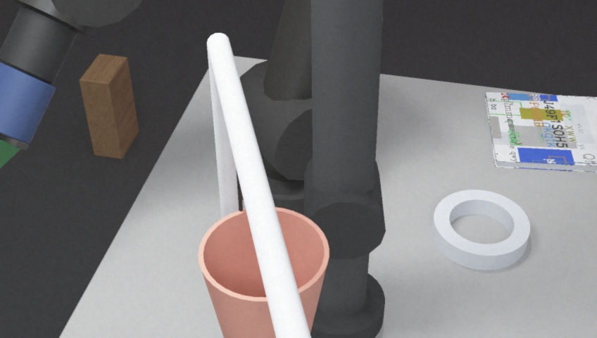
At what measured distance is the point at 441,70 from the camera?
2928 mm

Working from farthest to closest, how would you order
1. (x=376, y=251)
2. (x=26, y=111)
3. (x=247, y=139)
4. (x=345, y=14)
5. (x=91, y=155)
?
(x=91, y=155)
(x=376, y=251)
(x=26, y=111)
(x=345, y=14)
(x=247, y=139)

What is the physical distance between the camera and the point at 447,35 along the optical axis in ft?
10.189

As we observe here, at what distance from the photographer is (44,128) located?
2670 mm

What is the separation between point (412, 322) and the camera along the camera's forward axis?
895mm

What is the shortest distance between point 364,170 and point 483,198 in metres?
0.324

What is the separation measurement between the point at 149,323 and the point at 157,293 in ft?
0.141

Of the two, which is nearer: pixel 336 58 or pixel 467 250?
pixel 336 58

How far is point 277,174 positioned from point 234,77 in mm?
529

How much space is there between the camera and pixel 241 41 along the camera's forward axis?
3.073m

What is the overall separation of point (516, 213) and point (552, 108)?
0.251 m

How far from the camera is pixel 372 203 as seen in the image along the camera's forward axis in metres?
0.747

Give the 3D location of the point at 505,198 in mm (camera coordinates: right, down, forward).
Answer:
(252, 36, 1010)

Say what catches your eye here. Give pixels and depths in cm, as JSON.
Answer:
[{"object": "cup", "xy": [243, 273], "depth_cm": 55.1}]

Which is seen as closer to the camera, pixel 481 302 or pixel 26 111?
pixel 26 111

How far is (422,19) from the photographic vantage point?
319.7 cm

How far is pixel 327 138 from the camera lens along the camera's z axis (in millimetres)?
712

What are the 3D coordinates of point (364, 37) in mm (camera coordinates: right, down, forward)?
(51, -102, 646)
